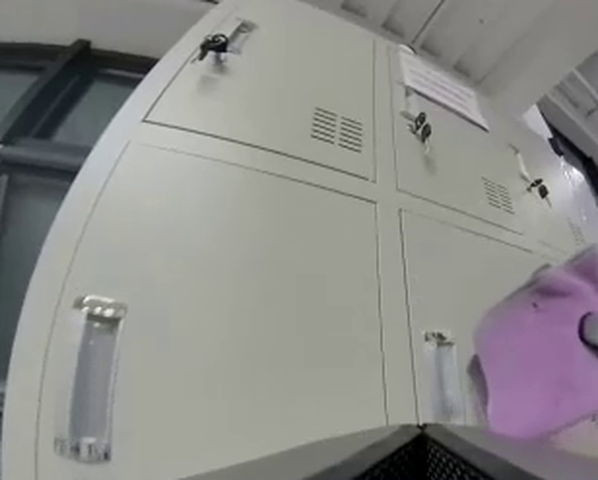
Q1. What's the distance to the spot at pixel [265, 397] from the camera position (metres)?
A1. 0.210 meters

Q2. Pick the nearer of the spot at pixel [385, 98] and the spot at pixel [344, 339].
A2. the spot at pixel [344, 339]

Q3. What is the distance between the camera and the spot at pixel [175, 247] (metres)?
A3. 0.255 meters

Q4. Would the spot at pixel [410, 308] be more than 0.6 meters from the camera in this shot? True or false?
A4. false

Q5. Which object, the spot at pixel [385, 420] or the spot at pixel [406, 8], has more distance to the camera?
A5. the spot at pixel [406, 8]

